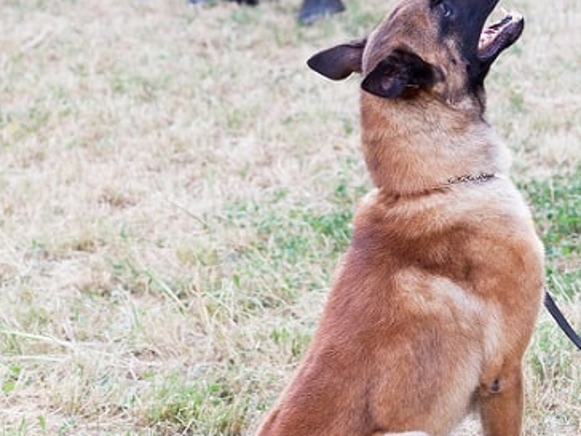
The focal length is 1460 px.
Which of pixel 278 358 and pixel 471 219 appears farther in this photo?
pixel 278 358

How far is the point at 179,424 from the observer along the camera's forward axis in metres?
3.69

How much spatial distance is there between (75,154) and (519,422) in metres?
3.11

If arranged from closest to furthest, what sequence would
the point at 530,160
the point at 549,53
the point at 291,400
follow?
the point at 291,400 → the point at 530,160 → the point at 549,53

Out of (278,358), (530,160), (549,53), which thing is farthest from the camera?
(549,53)

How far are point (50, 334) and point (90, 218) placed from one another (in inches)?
33.6

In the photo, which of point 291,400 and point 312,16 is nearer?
point 291,400

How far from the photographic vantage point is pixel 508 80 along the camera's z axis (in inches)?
251

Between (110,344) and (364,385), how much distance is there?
5.24ft

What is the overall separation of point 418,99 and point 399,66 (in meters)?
0.10

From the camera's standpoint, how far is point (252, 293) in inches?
172

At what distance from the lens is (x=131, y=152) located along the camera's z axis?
574cm

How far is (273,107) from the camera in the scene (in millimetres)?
6155

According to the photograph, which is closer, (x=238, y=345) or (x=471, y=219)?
(x=471, y=219)

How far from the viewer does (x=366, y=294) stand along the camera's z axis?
2847 mm

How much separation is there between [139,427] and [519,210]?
1.22 m

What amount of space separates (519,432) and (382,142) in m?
0.67

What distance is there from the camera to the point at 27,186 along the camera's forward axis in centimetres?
540

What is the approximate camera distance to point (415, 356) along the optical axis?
2.77 meters

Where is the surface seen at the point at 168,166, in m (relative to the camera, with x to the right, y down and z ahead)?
(-0.46, -0.19, 5.63)

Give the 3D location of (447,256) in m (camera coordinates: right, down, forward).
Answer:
(0.31, 0.08, 2.89)

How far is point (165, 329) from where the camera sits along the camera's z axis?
13.7 ft

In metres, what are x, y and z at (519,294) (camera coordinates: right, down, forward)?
(0.46, 0.15, 2.90)
